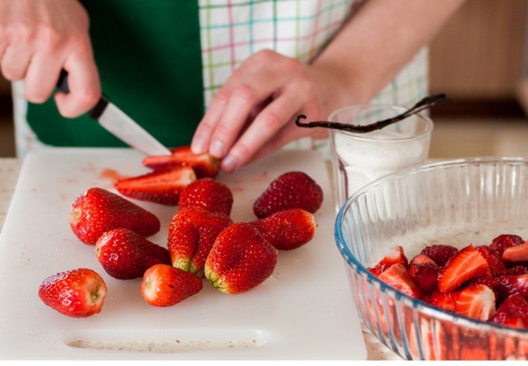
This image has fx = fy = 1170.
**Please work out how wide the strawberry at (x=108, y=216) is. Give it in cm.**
A grasp on the strawberry at (x=108, y=216) requires a jaw opening of about 3 centimeters.

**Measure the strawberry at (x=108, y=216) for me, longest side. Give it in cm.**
At full length, the strawberry at (x=108, y=216) measures close to 5 centimeters.

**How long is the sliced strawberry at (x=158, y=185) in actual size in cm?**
At its longest, the sliced strawberry at (x=158, y=185) measures roughly 5 centimeters.

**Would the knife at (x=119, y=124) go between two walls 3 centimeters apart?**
yes

